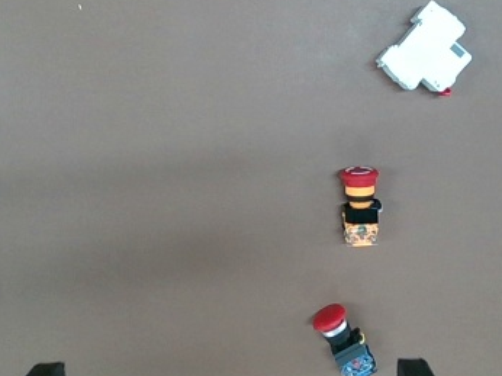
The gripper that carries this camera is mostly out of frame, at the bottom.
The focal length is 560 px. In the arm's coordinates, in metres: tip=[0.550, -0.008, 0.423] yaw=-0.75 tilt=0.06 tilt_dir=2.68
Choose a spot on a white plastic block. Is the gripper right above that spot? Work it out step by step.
White plastic block: pixel (428, 58)
Spot straight below the gripper: (277, 169)
Offset right in the picture ≈ 0.146 m
Offset up in the picture ≈ 0.110 m
Picture right, in the arm's axes = (cos(yaw), sin(yaw)) = (cos(-0.75), sin(-0.75)) = (0.732, -0.682)
Picture up, in the arm's axes = (-sin(yaw), cos(yaw)) = (0.682, 0.732)
Move = offset right × picture right + offset up × picture up = 0.146 × (0.732, -0.682) + 0.110 × (0.682, 0.732) = (0.182, -0.019) m
Target = tip + move = (0.550, -0.008) + (0.182, -0.019) = (0.732, -0.027) m
Length of the move = √(0.182² + (-0.019)²) = 0.183 m
Lined up (within 0.02 m)? 0.183 ≥ 0.02, so no
